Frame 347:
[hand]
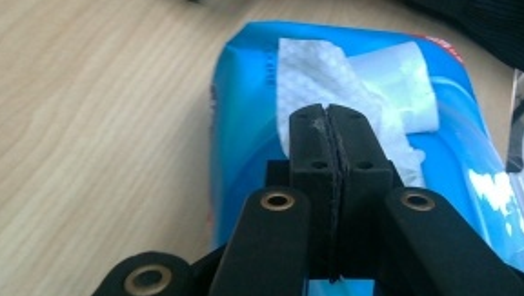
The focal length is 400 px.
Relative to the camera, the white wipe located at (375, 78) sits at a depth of 14.9 cm.
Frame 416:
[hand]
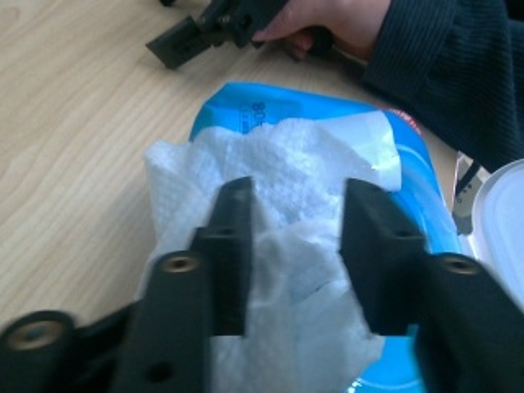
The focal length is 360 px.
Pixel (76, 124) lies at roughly 21.8 cm from the camera.
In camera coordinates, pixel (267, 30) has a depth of 24.2 cm.
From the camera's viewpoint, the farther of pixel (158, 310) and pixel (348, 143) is pixel (348, 143).
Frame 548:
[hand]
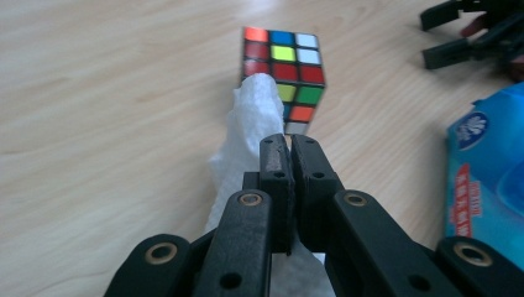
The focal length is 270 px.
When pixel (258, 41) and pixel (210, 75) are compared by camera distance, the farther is pixel (210, 75).
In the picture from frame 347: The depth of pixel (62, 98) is 22.5 cm.
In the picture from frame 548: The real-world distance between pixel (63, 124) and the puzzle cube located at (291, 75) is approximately 17.1 cm.
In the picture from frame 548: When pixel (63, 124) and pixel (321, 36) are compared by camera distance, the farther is pixel (321, 36).
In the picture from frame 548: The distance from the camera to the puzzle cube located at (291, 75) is 17.5 cm.
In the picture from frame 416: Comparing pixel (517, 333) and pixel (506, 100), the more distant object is pixel (506, 100).
